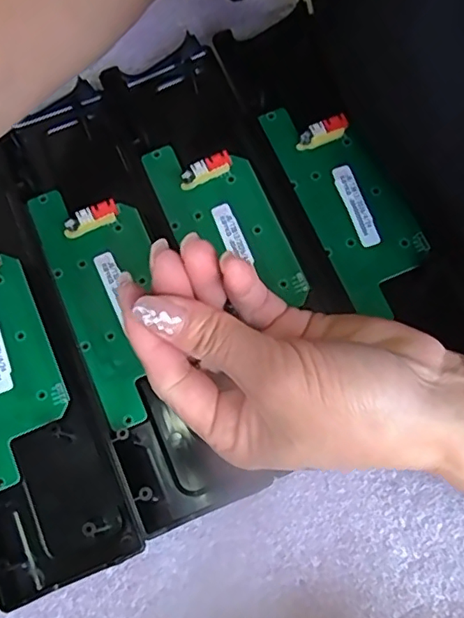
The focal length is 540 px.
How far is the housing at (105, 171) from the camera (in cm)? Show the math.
Edge pixels: (55, 103), (215, 510)
Physical size ≈ 22.7 cm
Size in the image = √((215 − 55)² + (510 − 103)²) = 437 px
Distance from the camera = focal length × physical size / size in the image = 540 × 22.7 / 437 = 28.1 cm
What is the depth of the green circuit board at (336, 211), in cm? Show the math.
Edge pixels: (282, 108), (390, 319)
Physical size ≈ 12.9 cm
Size in the image = √((390 − 282)² + (319 − 108)²) = 237 px
Distance from the camera = focal length × physical size / size in the image = 540 × 12.9 / 237 = 29.4 cm
